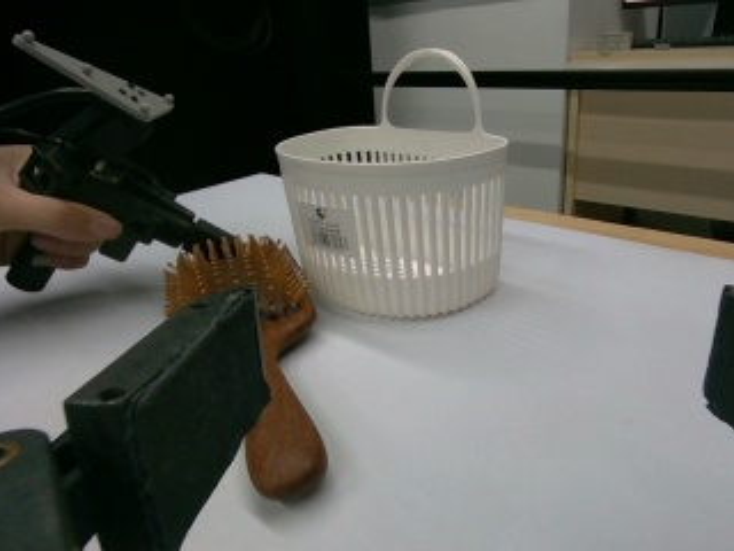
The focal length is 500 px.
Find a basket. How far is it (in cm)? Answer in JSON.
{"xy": [395, 189], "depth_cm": 27.9}
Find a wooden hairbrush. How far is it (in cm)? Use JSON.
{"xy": [253, 262], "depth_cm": 34.4}
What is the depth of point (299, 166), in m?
0.297
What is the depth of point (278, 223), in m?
0.510
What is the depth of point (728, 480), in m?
0.194
